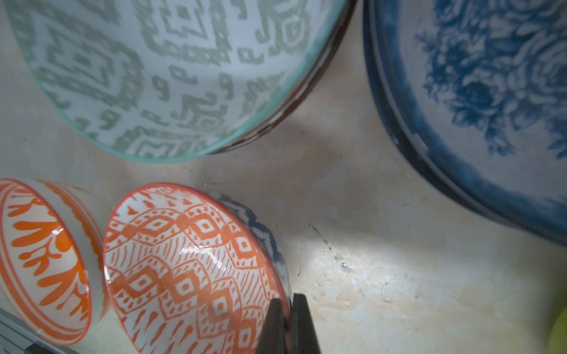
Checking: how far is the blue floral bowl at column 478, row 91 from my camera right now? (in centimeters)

7.1 centimeters

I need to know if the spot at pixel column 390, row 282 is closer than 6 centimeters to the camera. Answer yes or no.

No

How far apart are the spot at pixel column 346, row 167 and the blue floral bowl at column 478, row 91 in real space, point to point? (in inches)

2.4 inches

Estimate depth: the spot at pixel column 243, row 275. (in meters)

0.124 meters

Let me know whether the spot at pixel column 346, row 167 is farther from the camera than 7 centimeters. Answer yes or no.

Yes

